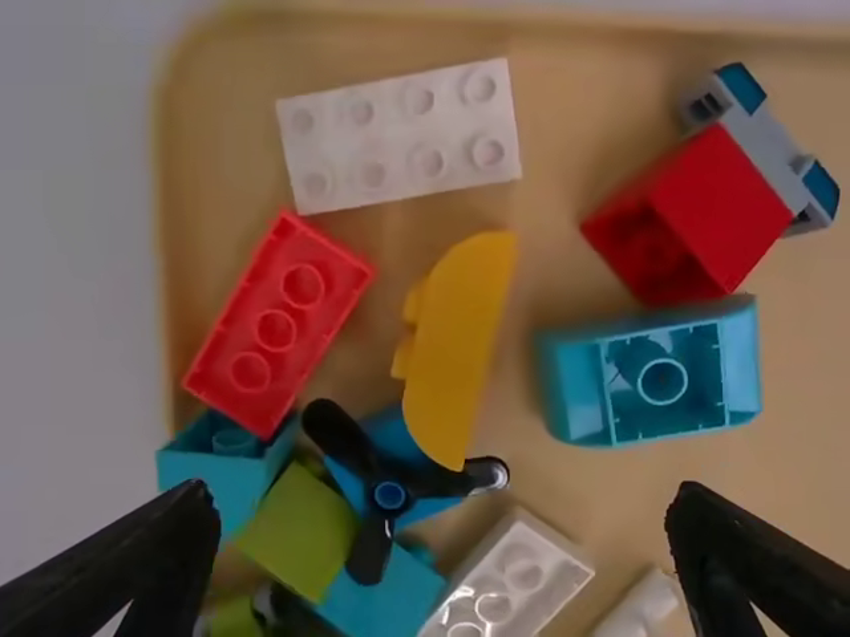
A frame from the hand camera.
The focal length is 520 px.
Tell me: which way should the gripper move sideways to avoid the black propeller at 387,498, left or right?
Right

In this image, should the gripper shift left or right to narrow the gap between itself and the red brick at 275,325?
Left

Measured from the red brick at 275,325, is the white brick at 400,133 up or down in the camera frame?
Up

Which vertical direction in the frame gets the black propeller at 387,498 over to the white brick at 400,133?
Up

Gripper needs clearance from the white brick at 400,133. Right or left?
Right

